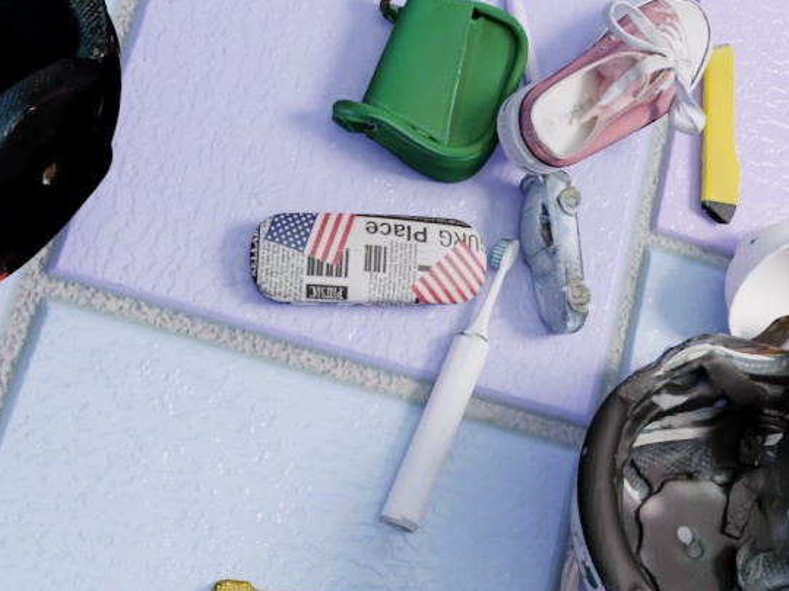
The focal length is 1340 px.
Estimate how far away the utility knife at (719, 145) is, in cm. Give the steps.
Edge pixels: (720, 45), (719, 223)
Real span across the line of sight ≈ 14.0 cm
Span in the image = √((720 - 719)² + (223 - 45)²) = 178 px
Distance from the camera = focal length × real span / span in the image = 1340 × 14.0 / 178 = 105.4 cm
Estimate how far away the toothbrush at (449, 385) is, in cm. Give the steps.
Edge pixels: (515, 241), (397, 526)
Real span across the line of sight ≈ 21.4 cm
Span in the image = √((515 - 397)² + (526 - 241)²) = 308 px
Distance from the camera = focal length × real span / span in the image = 1340 × 21.4 / 308 = 93.1 cm
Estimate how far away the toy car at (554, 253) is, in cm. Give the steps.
Edge pixels: (544, 174), (560, 335)
Real span across the line of sight ≈ 11.6 cm
Span in the image = √((560 - 544)² + (335 - 174)²) = 162 px
Distance from the camera = focal length × real span / span in the image = 1340 × 11.6 / 162 = 96.0 cm
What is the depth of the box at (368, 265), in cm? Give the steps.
Edge pixels: (251, 257), (487, 260)
Real span across the line of sight ≈ 16.3 cm
Span in the image = √((487 - 251)² + (260 - 257)²) = 236 px
Distance from the camera = focal length × real span / span in the image = 1340 × 16.3 / 236 = 92.6 cm
